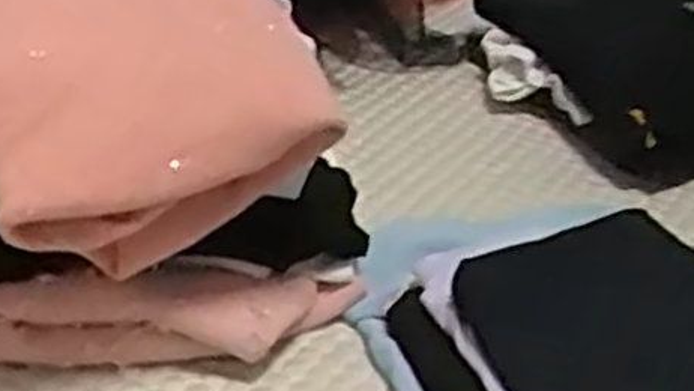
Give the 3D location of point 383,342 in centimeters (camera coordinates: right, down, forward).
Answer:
(2.4, 9.6, 70.5)

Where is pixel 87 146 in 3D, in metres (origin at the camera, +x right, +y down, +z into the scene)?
(-0.143, -0.027, 0.601)

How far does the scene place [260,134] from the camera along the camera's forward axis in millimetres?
620

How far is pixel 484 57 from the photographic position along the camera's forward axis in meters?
1.01

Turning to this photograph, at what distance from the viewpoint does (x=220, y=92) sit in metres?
0.61

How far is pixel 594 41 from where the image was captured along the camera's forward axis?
1067 millimetres

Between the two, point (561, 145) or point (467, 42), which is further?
point (467, 42)

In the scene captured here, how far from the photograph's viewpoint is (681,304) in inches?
25.62

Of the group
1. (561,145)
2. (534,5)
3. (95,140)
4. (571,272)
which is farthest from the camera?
(534,5)

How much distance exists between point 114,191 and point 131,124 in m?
0.04

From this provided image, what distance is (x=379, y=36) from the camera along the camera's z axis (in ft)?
3.44

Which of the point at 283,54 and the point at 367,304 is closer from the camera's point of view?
the point at 283,54

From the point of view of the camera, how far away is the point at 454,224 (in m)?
0.81

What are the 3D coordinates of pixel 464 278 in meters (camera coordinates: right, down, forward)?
(0.074, 0.052, 0.677)

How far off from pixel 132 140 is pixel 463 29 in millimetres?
558

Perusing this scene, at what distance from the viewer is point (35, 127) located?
60.6 cm

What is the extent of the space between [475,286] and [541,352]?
62 mm

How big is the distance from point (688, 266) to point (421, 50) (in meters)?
0.46

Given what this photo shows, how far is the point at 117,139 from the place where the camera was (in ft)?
1.99

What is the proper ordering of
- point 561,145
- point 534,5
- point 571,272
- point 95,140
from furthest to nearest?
1. point 534,5
2. point 561,145
3. point 571,272
4. point 95,140

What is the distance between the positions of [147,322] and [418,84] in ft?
1.45

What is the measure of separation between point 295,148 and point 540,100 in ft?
1.32

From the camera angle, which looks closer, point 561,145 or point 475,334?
point 475,334
